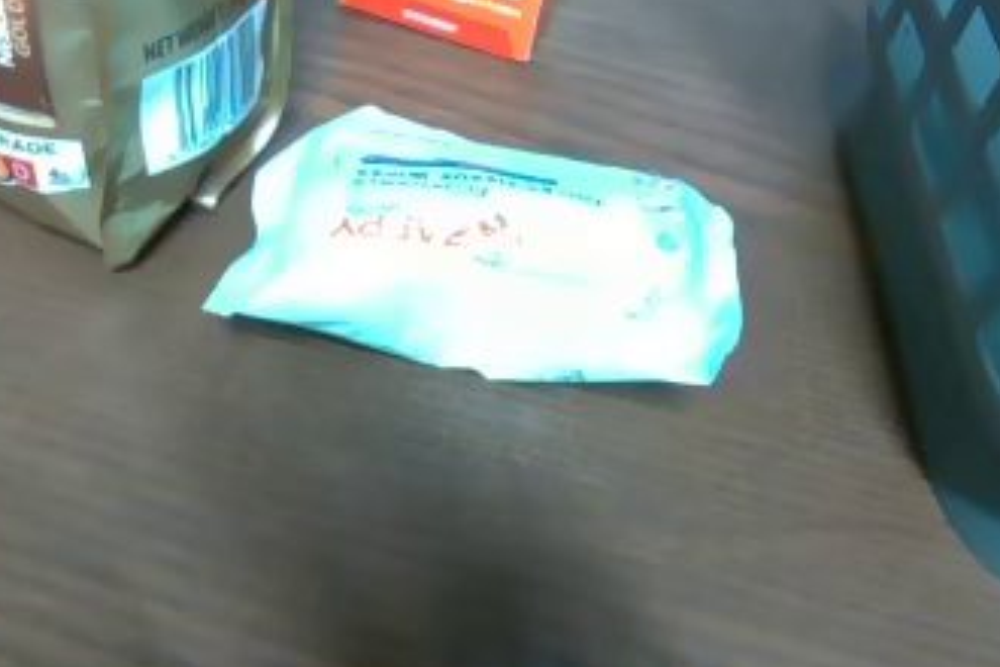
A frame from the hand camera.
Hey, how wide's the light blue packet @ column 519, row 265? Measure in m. Approximately 0.058 m.
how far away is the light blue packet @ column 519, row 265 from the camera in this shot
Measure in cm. Approximately 23.4 cm.
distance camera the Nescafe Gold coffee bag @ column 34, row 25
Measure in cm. Approximately 19.9 cm.
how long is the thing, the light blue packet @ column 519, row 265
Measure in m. Approximately 0.126 m.
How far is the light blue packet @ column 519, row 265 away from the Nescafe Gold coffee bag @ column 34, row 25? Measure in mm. Approximately 117 mm.
